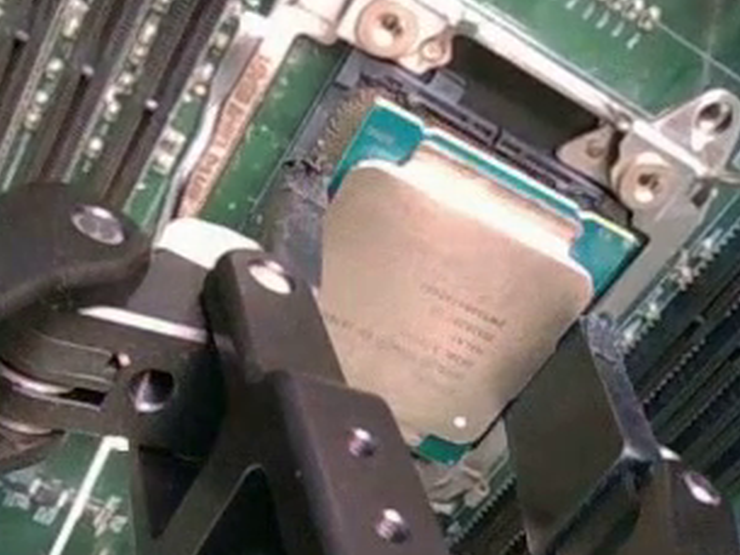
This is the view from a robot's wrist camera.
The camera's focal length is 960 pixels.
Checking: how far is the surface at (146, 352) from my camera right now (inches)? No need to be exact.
4 inches
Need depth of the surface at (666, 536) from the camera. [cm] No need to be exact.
11 centimetres
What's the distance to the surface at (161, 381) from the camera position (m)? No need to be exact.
0.11 metres
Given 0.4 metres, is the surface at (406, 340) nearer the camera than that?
Yes
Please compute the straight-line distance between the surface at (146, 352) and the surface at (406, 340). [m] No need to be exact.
0.06 metres
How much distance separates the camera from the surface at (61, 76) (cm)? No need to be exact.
14 centimetres
